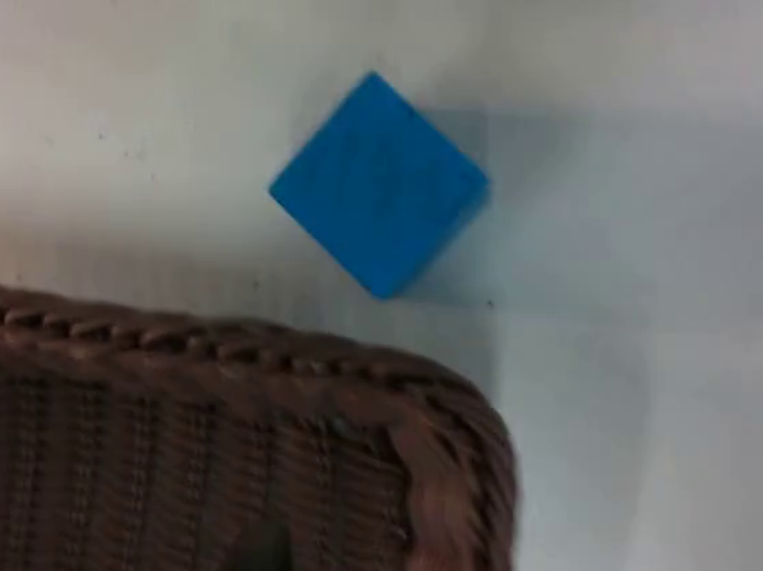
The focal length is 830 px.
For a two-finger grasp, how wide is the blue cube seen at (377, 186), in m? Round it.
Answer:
Around 0.05 m
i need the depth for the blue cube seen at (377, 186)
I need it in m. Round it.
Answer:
Around 0.25 m
